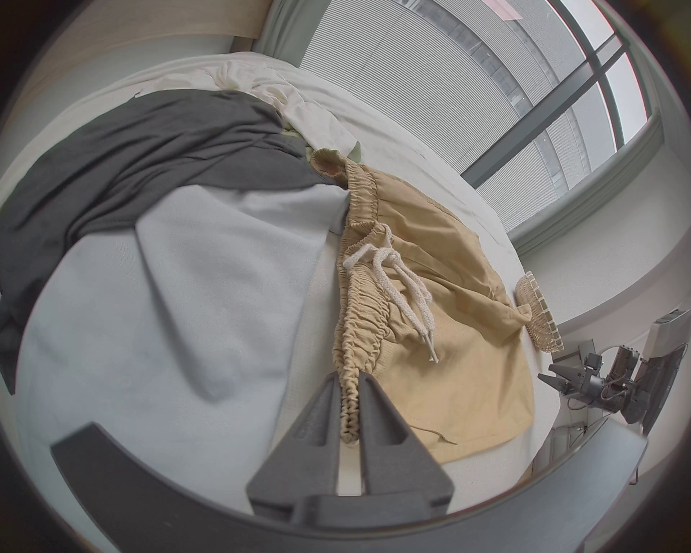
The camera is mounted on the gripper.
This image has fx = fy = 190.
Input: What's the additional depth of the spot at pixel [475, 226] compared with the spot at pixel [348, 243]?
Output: By about 34.6cm.
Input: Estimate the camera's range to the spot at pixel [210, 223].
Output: Around 9.8cm.
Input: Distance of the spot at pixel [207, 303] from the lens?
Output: Around 8.7cm.
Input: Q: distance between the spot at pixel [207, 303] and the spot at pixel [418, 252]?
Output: They're about 18.5cm apart.
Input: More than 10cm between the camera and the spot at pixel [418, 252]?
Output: yes
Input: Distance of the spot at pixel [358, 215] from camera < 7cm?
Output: no
